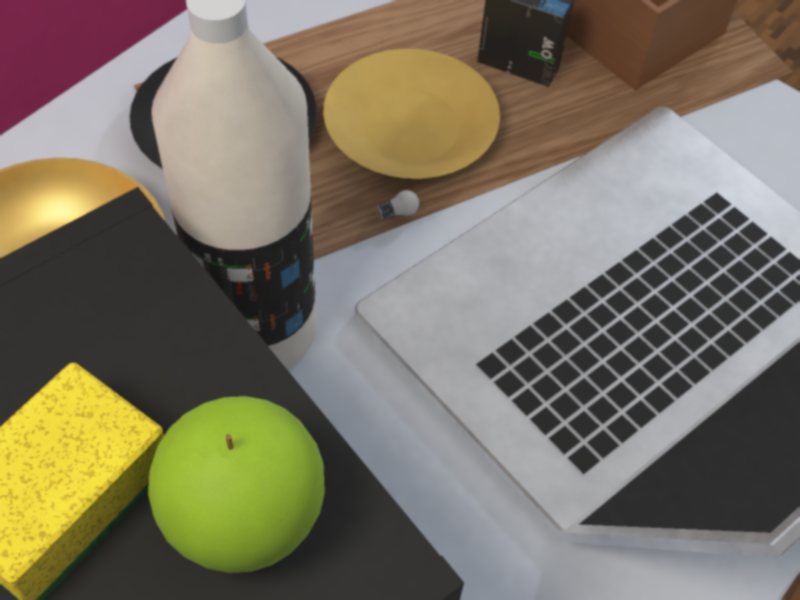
How far from the camera would you say the bulb near (399, 205) is, in mm?
873mm
How far from the camera would you say the bottle near (241, 173) is, in mm?
613mm
How far from the camera would you say the plate near (411, 113) is, in mm?
945mm
How far from the camera would you say pixel (535, 372) is, in mm?
795mm
How far from the camera would you say pixel (603, 246) is, in mm?
863mm
